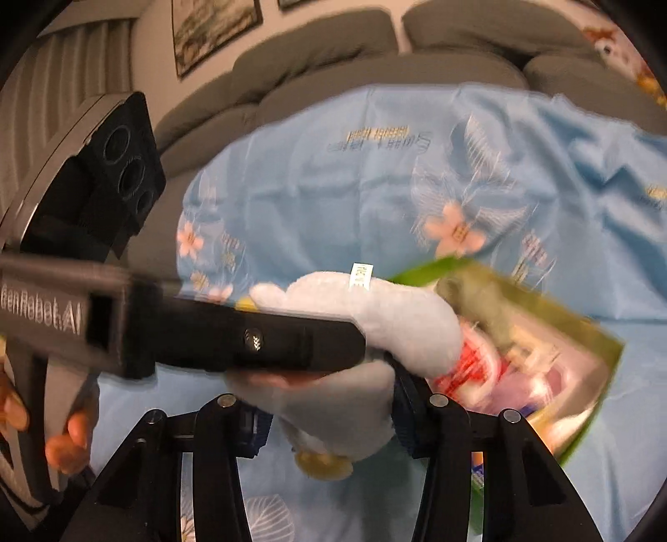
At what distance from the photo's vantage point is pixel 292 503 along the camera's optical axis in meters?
0.152

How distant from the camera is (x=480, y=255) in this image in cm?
31.5

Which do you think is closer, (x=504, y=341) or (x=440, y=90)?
(x=504, y=341)

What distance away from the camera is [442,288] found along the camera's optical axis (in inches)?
8.53

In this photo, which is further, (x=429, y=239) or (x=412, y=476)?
(x=429, y=239)

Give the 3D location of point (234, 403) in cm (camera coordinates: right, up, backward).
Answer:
(-3.1, -3.8, -7.2)

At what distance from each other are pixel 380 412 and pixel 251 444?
0.049 meters

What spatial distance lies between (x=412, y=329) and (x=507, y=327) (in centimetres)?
14.4

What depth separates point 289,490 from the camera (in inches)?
6.43

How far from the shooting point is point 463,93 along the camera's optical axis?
11.02 inches

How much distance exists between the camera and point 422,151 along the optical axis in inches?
12.86

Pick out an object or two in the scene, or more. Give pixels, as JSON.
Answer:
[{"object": "white tag", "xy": [361, 277]}]

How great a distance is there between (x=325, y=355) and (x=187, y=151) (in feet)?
3.354

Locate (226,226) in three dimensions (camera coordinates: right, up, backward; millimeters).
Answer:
(-242, 135, -547)

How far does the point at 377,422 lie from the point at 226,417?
57 millimetres

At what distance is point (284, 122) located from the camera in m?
0.442

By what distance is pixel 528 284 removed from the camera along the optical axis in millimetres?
306

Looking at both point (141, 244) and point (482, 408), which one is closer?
point (482, 408)
